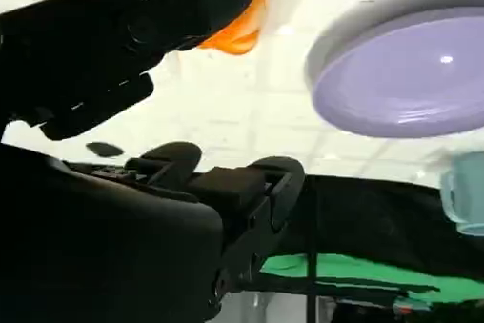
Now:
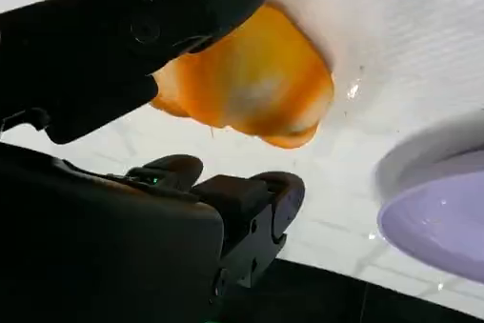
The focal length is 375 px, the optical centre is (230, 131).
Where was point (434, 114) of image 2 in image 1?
[335, 10]
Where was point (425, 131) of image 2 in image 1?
[331, 24]
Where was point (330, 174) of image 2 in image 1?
[273, 77]
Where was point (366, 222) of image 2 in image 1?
[306, 114]
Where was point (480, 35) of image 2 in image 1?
out of view
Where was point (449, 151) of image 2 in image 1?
[350, 37]
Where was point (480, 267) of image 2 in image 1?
[388, 125]
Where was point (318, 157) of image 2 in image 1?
[263, 64]
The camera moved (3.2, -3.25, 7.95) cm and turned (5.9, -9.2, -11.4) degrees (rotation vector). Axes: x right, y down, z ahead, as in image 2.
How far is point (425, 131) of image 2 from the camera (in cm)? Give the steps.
Same point in image 1: (331, 24)
Lens distortion: small
With the camera's turn undone = (331, 24) rotated by (-5.9, 9.2, 11.4) degrees = (412, 88)
Shift in y = 88 - 131 = -43 px
Pixels from centre = 88 - 131 = -43 px
Depth = (focal length * move down - pixels from centre * move ahead) / shift = (375 * (-3.25) - (-43) * 7.95) / (-43) = (-1218.75 - (-341.85)) / (-43) = -876.9 / (-43) = 20.4 cm
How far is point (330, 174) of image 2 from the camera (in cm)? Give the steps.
Same point in image 1: (273, 77)
Lens distortion: small
With the camera's turn undone = (273, 77) rotated by (-5.9, 9.2, 11.4) degrees = (341, 131)
Shift in y = 131 - 174 = -43 px
Pixels from centre = 131 - 131 = 0 px
Depth = (focal length * move down - pixels from centre * move ahead) / shift = (375 * (-3.25) - 0 * 7.95) / (-43) = (-1218.75 - 0) / (-43) = -1218.75 / (-43) = 28.3 cm
